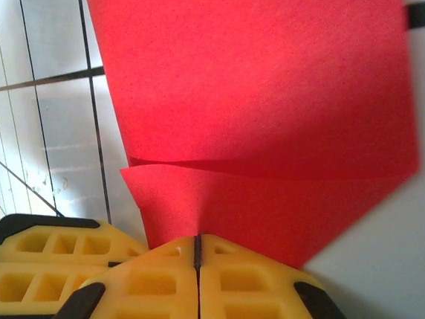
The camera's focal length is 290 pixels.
How far should you strafe to line up with the layered sheet located at <266, 88>?
Answer: Right by 1.5cm
In the image, to point at the layered sheet located at <266, 88>, up or down for the end effector?
Answer: Up
